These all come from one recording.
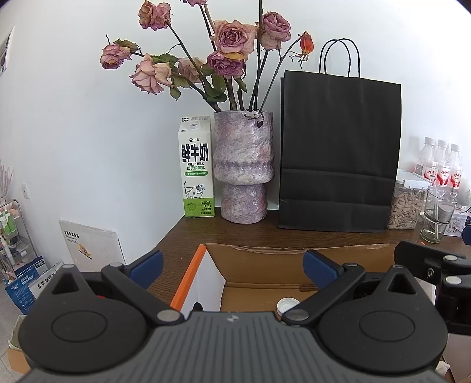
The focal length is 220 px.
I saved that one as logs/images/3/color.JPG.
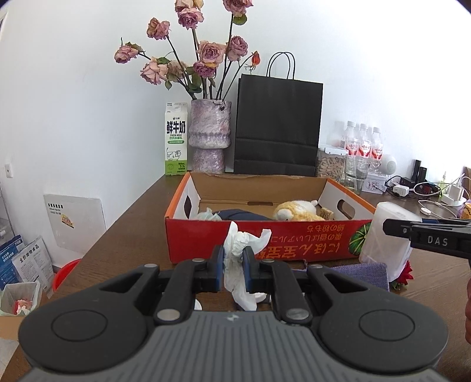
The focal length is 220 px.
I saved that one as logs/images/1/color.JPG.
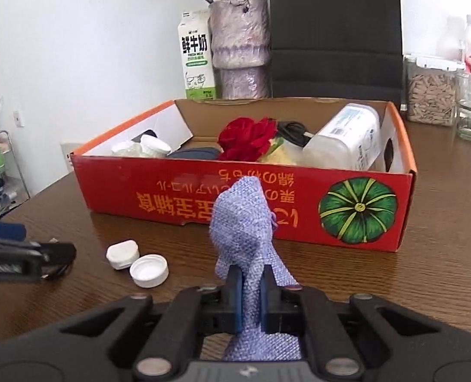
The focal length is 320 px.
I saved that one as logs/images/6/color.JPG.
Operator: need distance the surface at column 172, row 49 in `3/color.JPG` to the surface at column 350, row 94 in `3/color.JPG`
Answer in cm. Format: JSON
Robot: {"answer_cm": 46.2}
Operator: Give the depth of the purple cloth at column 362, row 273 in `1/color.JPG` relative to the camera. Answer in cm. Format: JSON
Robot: {"answer_cm": 23.3}
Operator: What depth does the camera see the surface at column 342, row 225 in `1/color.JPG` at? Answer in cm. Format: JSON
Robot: {"answer_cm": 27.8}
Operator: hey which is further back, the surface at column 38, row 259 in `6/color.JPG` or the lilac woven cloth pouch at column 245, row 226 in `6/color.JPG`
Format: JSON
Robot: {"answer": "surface at column 38, row 259 in `6/color.JPG`"}
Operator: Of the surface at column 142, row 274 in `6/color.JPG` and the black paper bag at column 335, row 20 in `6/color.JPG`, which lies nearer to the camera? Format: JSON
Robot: {"answer": "surface at column 142, row 274 in `6/color.JPG`"}
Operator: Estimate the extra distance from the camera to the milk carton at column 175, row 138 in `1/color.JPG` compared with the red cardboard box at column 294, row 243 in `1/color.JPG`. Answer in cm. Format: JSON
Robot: {"answer_cm": 37.6}
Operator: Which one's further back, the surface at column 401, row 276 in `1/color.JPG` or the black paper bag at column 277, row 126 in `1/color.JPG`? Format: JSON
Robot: {"answer": "black paper bag at column 277, row 126 in `1/color.JPG`"}
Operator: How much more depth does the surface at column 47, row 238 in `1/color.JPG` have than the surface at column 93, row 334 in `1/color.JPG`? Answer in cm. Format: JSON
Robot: {"answer_cm": 91.2}
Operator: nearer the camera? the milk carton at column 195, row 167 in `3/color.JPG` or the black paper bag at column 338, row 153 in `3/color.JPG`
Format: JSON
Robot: {"answer": "black paper bag"}
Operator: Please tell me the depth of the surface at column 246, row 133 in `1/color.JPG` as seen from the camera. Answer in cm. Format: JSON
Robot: {"answer_cm": 63.8}
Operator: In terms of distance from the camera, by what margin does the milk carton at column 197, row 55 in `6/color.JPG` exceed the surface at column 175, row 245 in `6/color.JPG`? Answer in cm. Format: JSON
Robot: {"answer_cm": 39.9}
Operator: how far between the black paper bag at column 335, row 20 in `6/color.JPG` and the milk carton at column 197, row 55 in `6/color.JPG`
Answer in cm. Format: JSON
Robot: {"answer_cm": 31.7}
